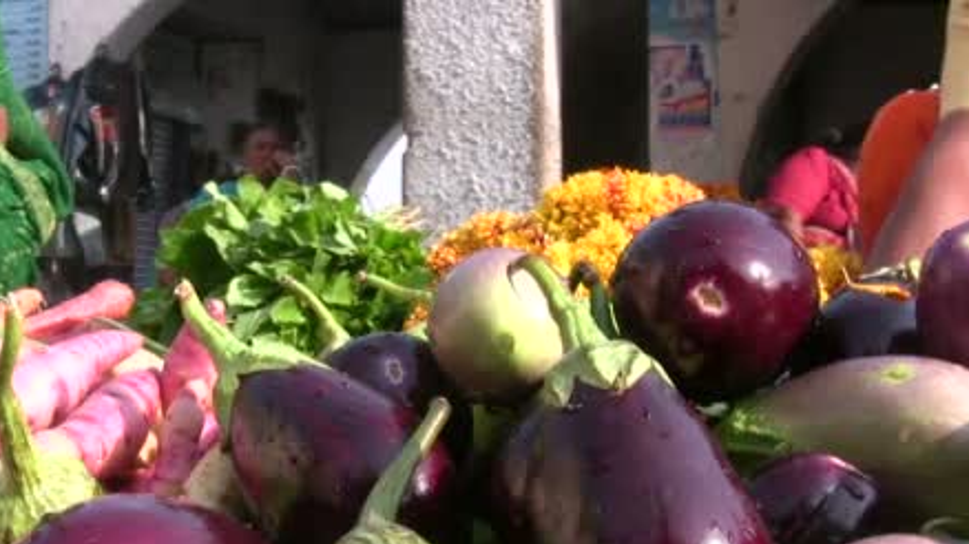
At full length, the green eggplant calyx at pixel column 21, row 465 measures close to 4 in.
